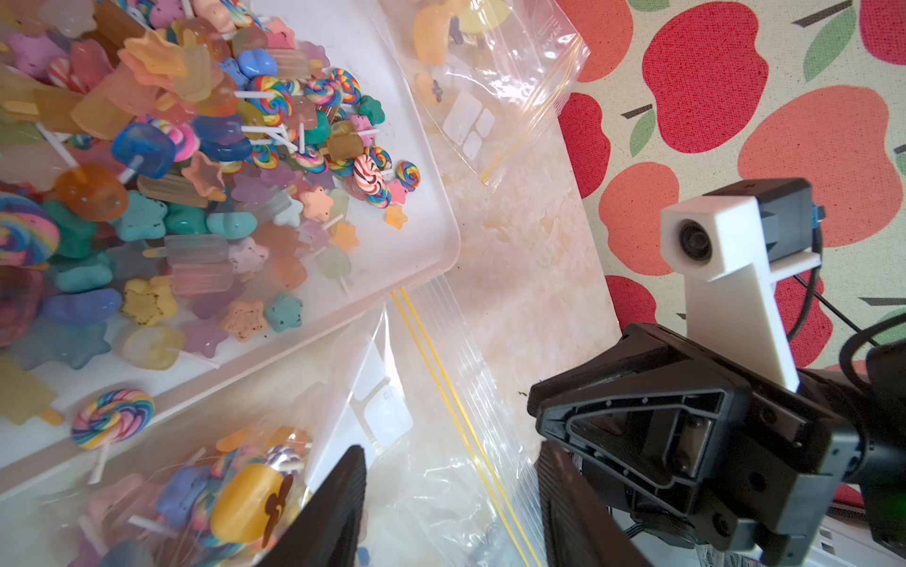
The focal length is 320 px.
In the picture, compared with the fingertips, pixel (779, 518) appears lower.
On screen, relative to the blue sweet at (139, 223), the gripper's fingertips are lower.
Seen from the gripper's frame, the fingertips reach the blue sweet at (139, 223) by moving 14.5 cm to the left, 4.2 cm up and 8.2 cm forward.
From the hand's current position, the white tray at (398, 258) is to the left.
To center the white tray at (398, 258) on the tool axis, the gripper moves 4.3 cm to the left and 2.2 cm down.
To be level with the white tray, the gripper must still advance 19.1 cm.
